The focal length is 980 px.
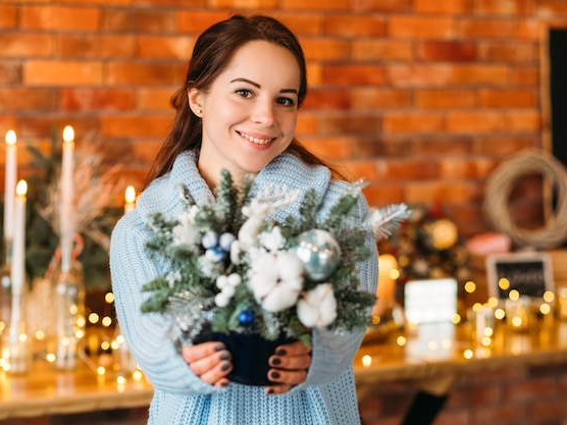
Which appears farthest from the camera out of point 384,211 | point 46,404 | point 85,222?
point 85,222

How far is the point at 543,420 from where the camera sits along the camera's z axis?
11.1ft

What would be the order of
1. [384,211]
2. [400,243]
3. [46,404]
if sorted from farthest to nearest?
[400,243], [46,404], [384,211]

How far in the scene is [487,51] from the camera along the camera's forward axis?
125 inches

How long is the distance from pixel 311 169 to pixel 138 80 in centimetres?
115

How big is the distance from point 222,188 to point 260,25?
43cm

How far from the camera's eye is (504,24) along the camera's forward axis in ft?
10.4

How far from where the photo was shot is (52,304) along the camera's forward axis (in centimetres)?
234

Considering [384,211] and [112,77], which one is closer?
[384,211]

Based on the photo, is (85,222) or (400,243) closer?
(85,222)

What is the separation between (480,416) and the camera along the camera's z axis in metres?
3.29

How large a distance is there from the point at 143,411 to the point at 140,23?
3.64 feet

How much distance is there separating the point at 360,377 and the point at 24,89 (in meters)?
1.16

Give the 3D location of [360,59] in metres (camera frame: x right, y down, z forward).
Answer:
(0.24, -0.47, 3.00)

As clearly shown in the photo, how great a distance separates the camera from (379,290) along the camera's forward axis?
2.50 meters

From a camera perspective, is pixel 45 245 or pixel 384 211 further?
pixel 45 245

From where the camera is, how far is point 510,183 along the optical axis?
3152 mm

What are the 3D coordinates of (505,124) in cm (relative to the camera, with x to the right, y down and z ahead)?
(73, -29, 321)

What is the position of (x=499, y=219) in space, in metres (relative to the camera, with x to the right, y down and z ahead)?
(0.68, 0.02, 3.08)

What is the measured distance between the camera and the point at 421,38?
308 cm

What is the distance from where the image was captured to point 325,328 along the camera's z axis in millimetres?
1275

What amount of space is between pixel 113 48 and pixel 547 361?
4.68 feet

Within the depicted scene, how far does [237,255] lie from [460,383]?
2.17m
